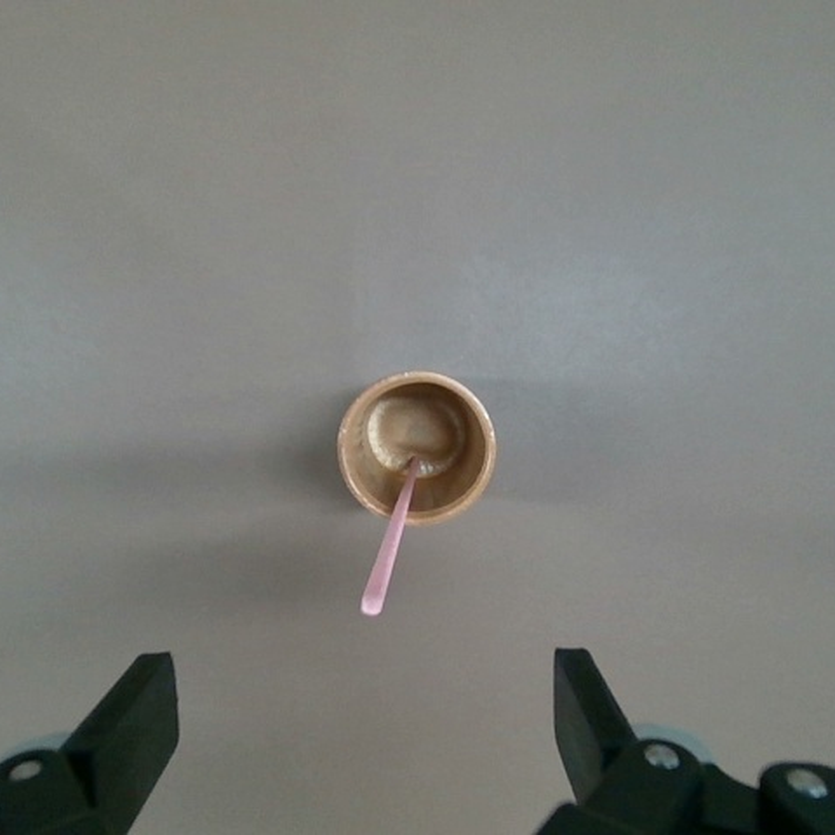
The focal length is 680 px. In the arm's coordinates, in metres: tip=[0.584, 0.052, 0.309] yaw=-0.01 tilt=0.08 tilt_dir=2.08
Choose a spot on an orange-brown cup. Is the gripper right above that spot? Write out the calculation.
Orange-brown cup: pixel (414, 413)
Where the gripper would land: (397, 532)
Error right in the picture ≈ 0.005 m
Error up in the picture ≈ 0.052 m
Picture right, in the arm's axes = (cos(yaw), sin(yaw)) = (cos(-0.01), sin(-0.01)) = (1.000, -0.010)
Picture up, in the arm's axes = (-sin(yaw), cos(yaw)) = (0.010, 1.000)
Move = error right · picture right + error up · picture up = 0.005 · (1.000, -0.010) + 0.052 · (0.010, 1.000) = (0.006, 0.052) m
Target = tip + move = (0.584, 0.052) + (0.006, 0.052) = (0.590, 0.104) m
Distance to move = √(0.006² + 0.052²) = 0.052 m
Lined up (within 0.02 m)? 0.052 ≥ 0.02, so no
